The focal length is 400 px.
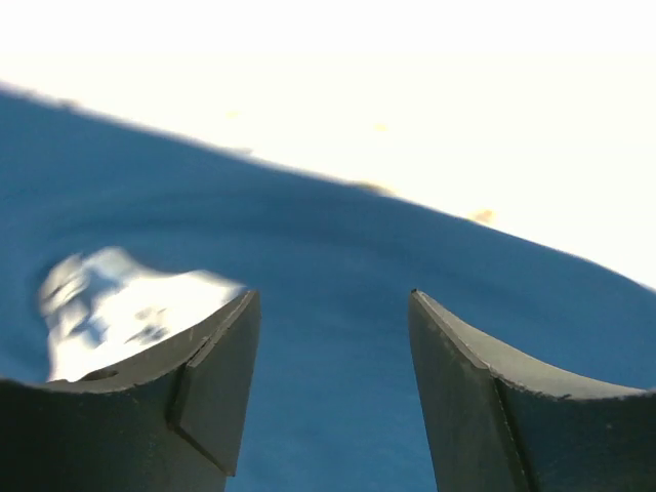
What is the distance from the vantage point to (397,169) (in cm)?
22.4

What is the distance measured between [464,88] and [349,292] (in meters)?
0.128

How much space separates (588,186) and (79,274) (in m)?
0.309

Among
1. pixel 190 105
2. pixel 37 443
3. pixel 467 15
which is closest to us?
pixel 37 443

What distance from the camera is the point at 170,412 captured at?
0.230 feet

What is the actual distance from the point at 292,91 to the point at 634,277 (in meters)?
0.221

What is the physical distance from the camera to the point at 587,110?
0.681ft

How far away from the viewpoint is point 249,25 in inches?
8.24

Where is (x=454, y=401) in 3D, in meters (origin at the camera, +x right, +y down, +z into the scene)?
(0.027, 0.034, 0.092)

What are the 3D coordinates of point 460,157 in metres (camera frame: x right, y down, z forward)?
(0.068, -0.052, 0.219)

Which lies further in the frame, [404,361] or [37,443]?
[404,361]

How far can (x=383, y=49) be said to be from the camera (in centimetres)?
20.7

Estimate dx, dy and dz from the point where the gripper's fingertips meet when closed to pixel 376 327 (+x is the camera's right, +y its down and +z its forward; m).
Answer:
(0.026, 0.028, 0.095)

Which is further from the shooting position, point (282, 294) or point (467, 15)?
point (282, 294)

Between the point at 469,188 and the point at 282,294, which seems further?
the point at 282,294

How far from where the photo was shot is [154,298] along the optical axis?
10.10 inches

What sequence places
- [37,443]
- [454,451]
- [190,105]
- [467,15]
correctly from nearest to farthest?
[37,443] → [454,451] → [467,15] → [190,105]

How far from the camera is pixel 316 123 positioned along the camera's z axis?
0.220 meters

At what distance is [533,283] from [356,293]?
102 millimetres

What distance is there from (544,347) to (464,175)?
0.115 metres

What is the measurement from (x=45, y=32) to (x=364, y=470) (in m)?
0.332

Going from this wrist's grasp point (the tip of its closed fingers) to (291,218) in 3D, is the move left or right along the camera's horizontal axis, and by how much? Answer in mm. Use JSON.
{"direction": "left", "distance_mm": 24}

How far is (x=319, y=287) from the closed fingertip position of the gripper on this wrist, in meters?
0.092

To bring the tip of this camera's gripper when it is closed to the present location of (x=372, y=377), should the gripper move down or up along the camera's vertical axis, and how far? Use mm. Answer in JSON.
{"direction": "down", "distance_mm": 62}

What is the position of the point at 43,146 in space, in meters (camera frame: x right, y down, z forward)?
(-0.169, -0.061, 0.230)

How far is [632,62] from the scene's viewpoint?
0.655 ft

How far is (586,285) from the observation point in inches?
9.03
